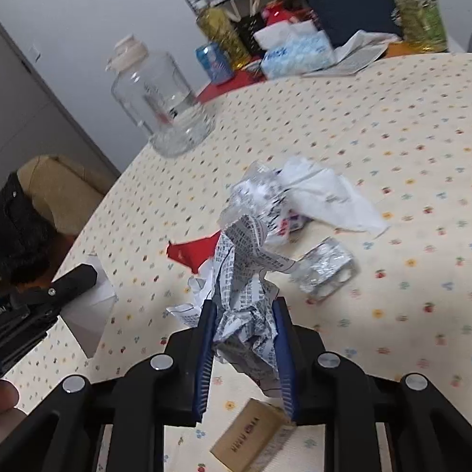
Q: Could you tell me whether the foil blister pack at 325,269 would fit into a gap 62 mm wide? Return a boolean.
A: True
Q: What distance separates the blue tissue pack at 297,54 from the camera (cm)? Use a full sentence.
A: The camera sees the blue tissue pack at 297,54 at a depth of 46.6 cm.
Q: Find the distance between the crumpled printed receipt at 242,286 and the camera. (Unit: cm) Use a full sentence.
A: The crumpled printed receipt at 242,286 is at a depth of 11.4 cm.
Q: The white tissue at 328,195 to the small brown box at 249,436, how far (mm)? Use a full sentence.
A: The distance separating the white tissue at 328,195 and the small brown box at 249,436 is roughly 198 mm.
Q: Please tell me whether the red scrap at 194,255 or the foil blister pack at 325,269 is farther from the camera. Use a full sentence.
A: Given the red scrap at 194,255 and the foil blister pack at 325,269, the farther one from the lens is the red scrap.
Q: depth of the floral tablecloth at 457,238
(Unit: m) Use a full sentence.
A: The range from the camera to the floral tablecloth at 457,238 is 0.183 m.
